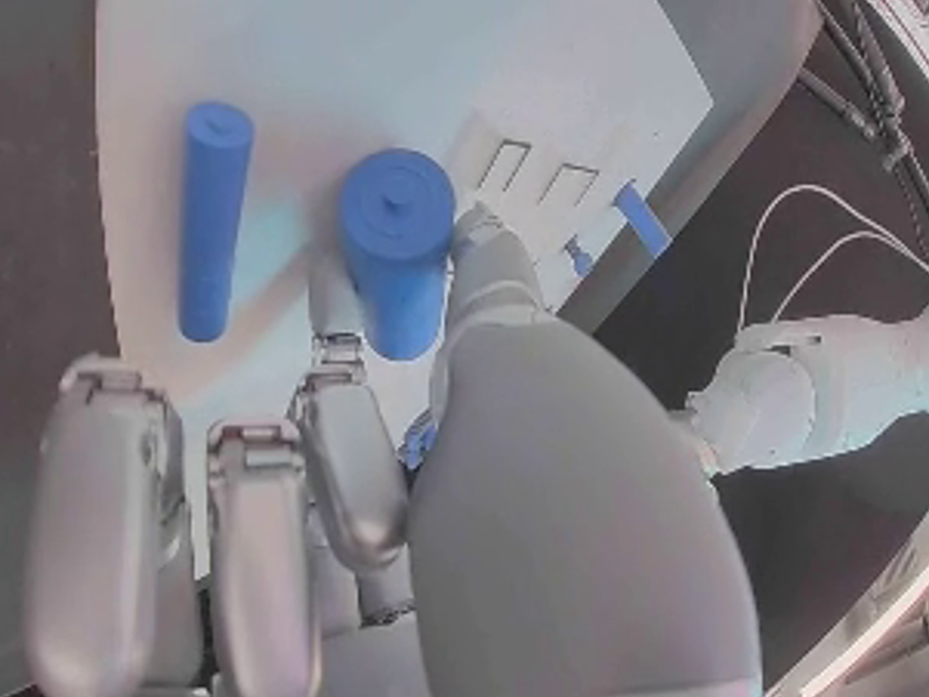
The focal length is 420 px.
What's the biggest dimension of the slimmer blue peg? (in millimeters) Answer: 49 millimetres, roughly.
